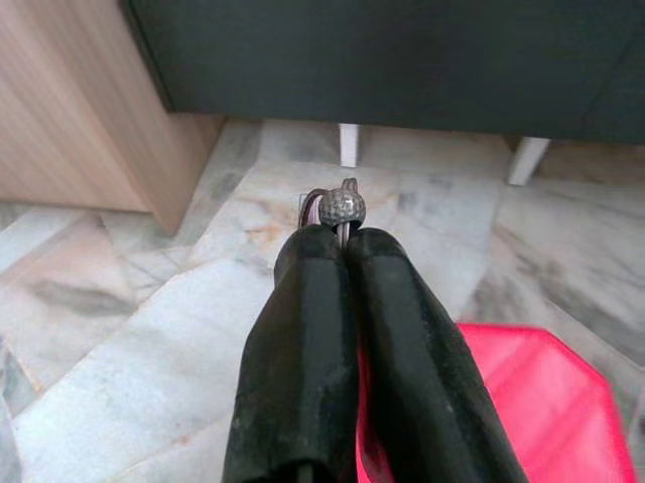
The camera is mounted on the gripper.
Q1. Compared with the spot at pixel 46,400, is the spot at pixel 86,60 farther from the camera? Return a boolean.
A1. false

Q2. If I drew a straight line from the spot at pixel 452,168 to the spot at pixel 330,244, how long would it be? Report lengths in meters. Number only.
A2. 0.977

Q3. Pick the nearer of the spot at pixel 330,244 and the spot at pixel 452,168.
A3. spot at pixel 330,244

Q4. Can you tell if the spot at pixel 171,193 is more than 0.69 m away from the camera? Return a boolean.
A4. true

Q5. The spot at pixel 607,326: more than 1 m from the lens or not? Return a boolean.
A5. false

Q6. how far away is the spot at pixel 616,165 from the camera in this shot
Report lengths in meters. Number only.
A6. 0.954

